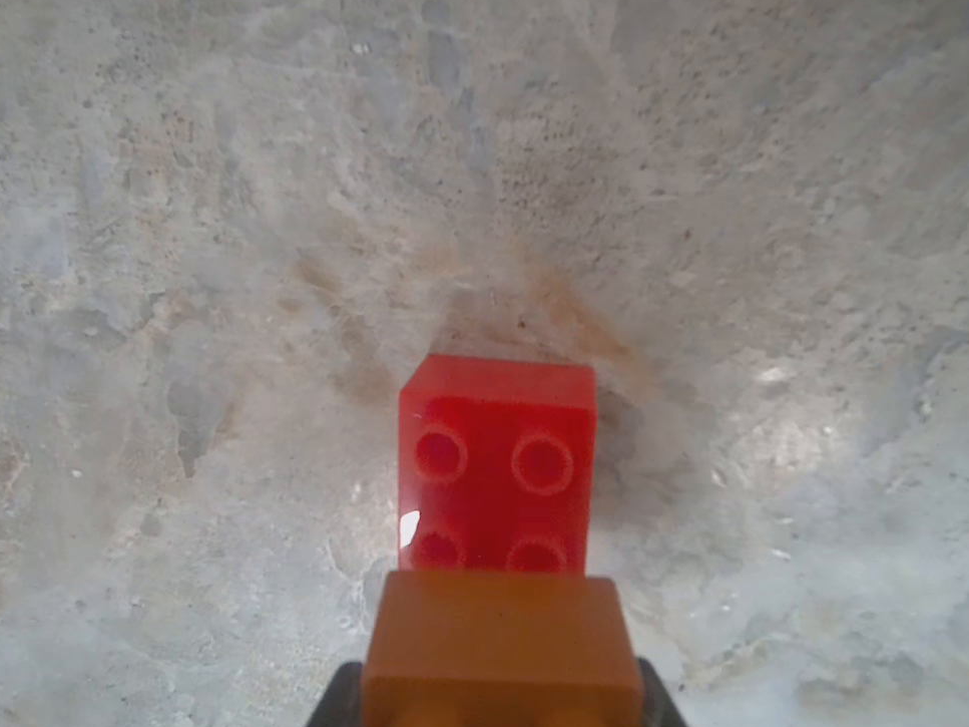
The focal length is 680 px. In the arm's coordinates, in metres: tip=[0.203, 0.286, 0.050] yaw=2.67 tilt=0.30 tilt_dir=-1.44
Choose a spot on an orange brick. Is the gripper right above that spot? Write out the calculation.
Orange brick: at (501, 703)
Spot straight below the gripper: (492, 684)
Offset right in the image ≈ 0.005 m
Offset up in the image ≈ 0.015 m (measured in the arm's xy plane; from this camera angle, the point appears below the landing spot)
Image right, in the arm's axes = (cos(yaw), sin(yaw)) = (cos(2.67), sin(2.67)) = (-0.891, 0.454)
Image up, in the arm's axes = (-sin(yaw), cos(yaw)) = (-0.454, -0.891)
Move = offset right × image right + offset up × image up = 0.005 × (-0.891, 0.454) + 0.015 × (-0.454, -0.891) = (-0.011, -0.011) m
Goal = tip + move = (0.203, 0.286) + (-0.011, -0.011) = (0.192, 0.275) m
Length of the move = √((-0.011)² + (-0.011)²) = 0.016 m
Lined up (within 0.02 m)? 0.016 < 0.02, so yes
